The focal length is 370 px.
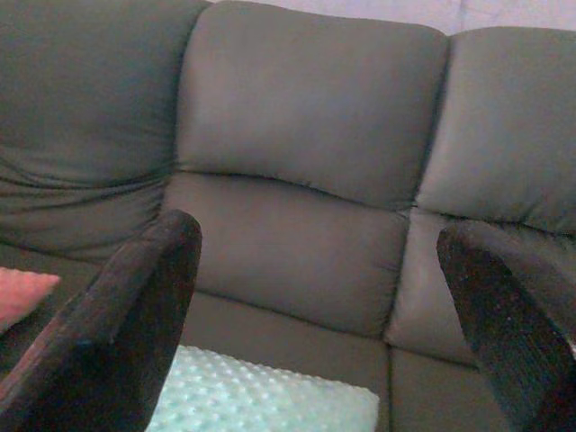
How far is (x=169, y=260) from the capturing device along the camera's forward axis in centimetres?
7.6

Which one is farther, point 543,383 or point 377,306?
point 377,306

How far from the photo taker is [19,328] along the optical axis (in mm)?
584

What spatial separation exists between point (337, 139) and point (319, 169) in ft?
0.221

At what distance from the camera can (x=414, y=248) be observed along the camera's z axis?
69.5 centimetres

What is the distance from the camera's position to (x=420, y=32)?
661 mm

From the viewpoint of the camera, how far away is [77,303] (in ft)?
0.199

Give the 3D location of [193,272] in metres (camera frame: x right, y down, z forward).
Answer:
(-0.025, 0.016, 0.094)

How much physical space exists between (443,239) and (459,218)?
65.1cm

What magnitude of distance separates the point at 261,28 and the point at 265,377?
0.601 meters

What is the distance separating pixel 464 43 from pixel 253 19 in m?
0.394

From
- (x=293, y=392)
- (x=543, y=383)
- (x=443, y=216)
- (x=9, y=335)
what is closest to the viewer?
(x=543, y=383)

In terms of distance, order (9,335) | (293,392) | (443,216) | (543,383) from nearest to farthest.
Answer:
(543,383)
(293,392)
(9,335)
(443,216)

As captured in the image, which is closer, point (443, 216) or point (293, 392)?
point (293, 392)

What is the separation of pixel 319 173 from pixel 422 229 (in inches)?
8.89

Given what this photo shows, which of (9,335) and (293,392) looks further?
(9,335)

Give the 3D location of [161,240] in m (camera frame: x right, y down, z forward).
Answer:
(-0.027, 0.006, 0.078)

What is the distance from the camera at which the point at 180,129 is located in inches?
30.22

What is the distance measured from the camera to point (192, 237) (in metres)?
0.090

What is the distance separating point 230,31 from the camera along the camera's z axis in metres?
0.695

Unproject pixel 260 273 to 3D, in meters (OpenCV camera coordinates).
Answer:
(-0.055, 0.120, 0.707)

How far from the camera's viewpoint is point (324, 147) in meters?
0.676

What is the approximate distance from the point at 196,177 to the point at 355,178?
1.114 ft
